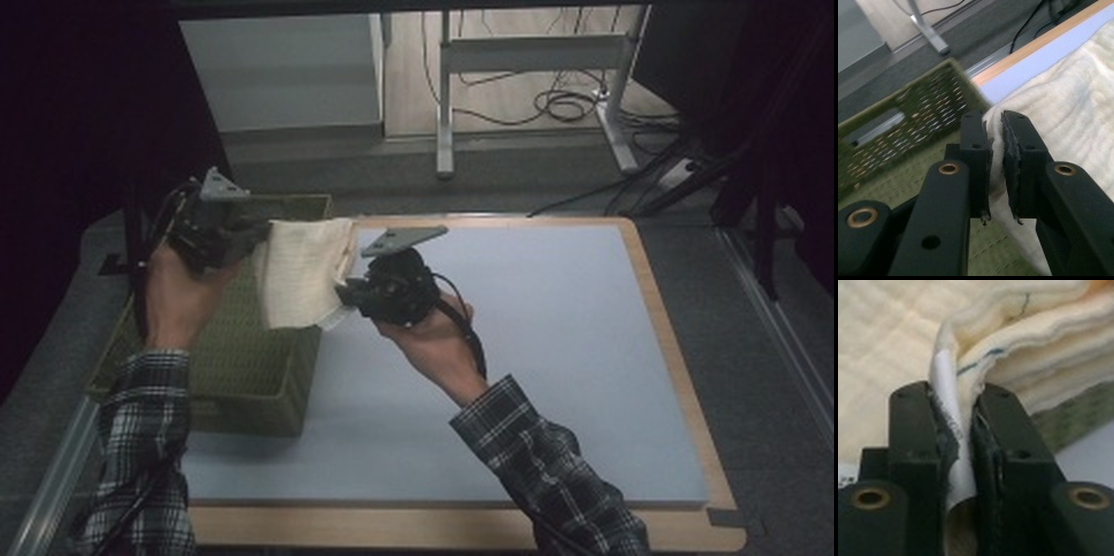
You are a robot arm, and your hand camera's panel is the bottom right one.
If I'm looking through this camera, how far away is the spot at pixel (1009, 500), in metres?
0.078 m

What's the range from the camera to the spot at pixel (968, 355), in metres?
0.108 m

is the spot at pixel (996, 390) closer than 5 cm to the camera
No

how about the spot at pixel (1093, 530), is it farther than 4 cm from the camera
Yes

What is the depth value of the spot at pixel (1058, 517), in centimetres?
6.9 cm

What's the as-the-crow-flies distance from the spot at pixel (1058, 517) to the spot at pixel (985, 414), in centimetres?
2.9 cm

